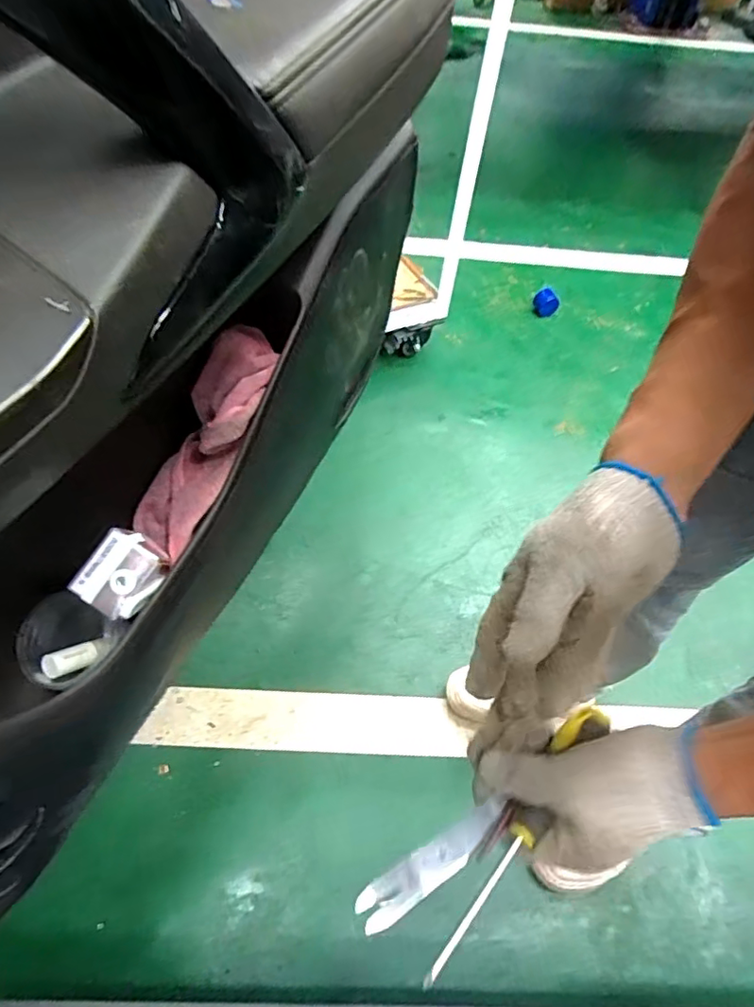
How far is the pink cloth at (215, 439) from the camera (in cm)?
42.8
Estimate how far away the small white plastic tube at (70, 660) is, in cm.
38.5
